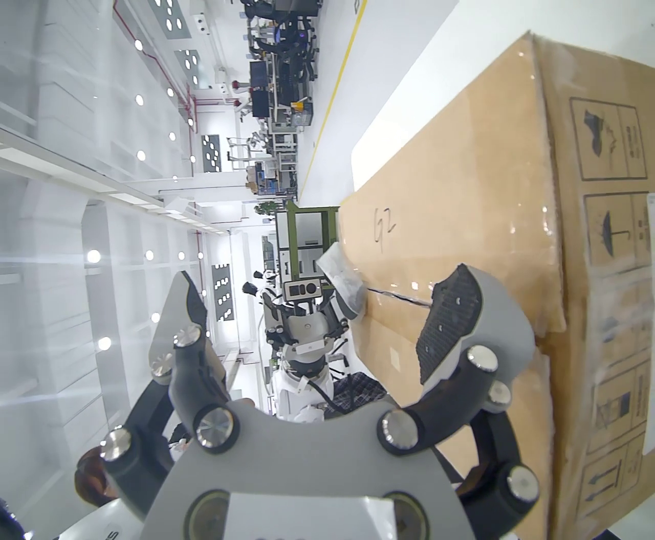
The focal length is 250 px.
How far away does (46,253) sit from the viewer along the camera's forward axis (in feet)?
11.324

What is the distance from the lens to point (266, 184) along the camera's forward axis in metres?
5.487

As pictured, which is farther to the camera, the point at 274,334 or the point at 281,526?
the point at 274,334

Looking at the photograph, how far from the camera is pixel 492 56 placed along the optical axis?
0.248m

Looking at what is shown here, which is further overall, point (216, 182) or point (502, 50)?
point (216, 182)

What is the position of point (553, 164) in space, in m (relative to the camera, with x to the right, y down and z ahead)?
(0.082, -0.034, 0.077)

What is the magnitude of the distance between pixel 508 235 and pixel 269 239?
19.807ft

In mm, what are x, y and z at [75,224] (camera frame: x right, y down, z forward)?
(-4052, -637, 3883)

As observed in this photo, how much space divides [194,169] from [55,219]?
3.411 metres

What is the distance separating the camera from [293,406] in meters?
0.378

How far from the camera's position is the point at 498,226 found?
0.334ft

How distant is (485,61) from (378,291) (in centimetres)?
29.5

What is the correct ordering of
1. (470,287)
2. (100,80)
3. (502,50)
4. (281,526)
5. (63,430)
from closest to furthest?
(281,526) → (470,287) → (502,50) → (63,430) → (100,80)

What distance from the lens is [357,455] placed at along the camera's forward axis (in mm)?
51

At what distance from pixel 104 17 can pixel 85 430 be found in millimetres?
7123

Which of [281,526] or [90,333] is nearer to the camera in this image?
[281,526]

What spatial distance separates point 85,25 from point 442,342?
664.2cm

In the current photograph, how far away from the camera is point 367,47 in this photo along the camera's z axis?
185.3 cm

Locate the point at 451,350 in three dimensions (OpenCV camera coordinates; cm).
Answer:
(4.0, 2.7, 7.2)

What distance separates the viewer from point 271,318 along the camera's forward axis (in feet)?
0.994

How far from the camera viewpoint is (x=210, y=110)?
6.034 meters

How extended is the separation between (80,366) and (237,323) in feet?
10.360

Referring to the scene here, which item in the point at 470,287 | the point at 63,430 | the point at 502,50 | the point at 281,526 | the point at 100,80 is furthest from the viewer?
the point at 100,80
